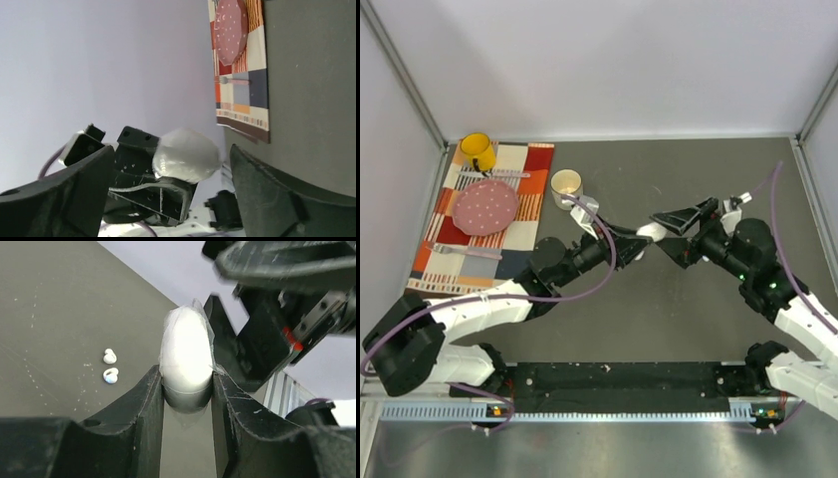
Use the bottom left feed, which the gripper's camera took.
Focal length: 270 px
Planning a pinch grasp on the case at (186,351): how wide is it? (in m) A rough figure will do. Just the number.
0.03

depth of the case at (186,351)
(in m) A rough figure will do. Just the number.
0.13

